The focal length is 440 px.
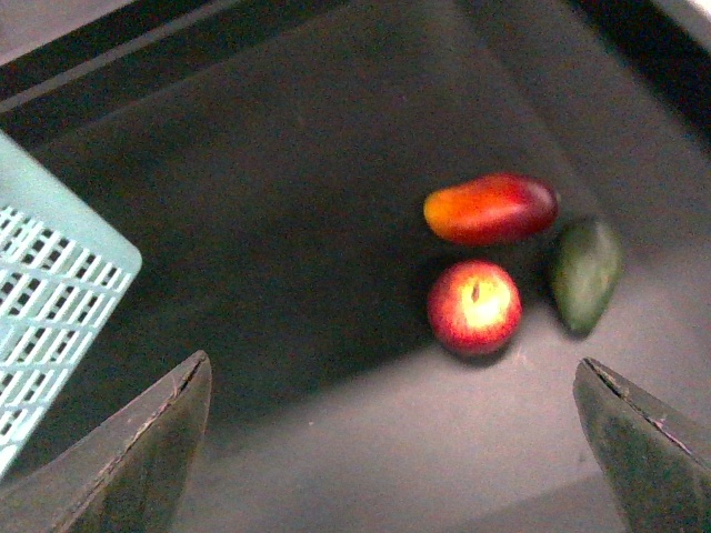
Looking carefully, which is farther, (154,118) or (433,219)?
(154,118)

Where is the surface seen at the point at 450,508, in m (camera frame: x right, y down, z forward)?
(0.074, 0.185, 0.344)

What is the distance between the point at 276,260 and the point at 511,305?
246 millimetres

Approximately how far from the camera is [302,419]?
15.67 inches

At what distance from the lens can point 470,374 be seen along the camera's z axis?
1.233 ft

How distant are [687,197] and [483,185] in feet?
0.59

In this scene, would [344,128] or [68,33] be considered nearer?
[344,128]

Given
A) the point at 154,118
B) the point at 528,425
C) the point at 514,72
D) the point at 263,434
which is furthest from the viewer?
the point at 154,118

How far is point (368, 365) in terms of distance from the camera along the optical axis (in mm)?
402

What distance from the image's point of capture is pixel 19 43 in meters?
0.75

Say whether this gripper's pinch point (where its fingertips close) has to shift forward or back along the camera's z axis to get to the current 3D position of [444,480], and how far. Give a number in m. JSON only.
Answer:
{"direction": "forward", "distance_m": 0.252}

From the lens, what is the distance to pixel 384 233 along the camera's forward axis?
45.1 centimetres

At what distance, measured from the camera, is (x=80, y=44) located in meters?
0.63

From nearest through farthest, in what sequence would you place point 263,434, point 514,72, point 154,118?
point 263,434 < point 514,72 < point 154,118

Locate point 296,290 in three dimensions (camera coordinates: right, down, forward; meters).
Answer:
(-0.061, 0.019, 0.453)

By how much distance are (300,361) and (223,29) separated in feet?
1.52

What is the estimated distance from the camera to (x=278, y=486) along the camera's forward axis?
0.38 meters

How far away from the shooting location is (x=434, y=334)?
39.6 cm

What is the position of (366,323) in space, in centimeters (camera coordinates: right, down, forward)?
(1.0, 4.9, 41.8)

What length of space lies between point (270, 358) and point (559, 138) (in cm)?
36.4

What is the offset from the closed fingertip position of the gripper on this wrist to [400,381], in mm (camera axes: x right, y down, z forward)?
(31, 74, 289)

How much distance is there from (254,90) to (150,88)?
6.51 inches

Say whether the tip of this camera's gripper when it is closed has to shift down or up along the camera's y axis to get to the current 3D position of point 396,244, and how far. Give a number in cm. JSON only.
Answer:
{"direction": "up", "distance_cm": 5.0}

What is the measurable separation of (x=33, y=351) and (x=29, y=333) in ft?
0.04

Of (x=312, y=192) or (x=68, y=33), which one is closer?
(x=312, y=192)

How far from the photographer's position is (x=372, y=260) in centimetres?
44.3

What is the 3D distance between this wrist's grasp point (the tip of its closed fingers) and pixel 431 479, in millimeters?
298
